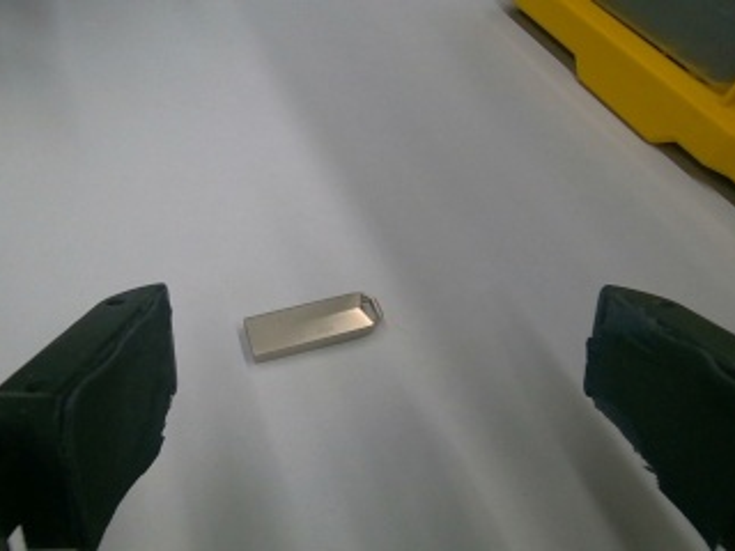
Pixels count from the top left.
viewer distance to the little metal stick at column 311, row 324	14 cm.
